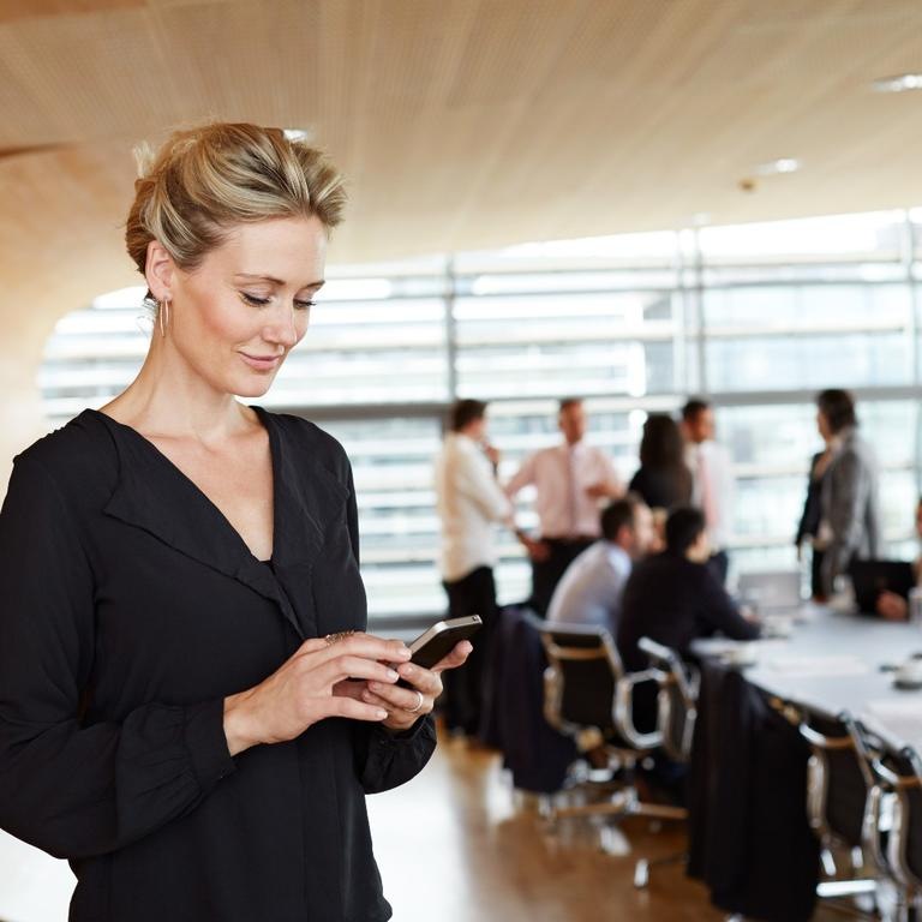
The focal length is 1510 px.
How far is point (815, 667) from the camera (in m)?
5.367
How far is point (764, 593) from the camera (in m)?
7.121
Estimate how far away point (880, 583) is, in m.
7.113
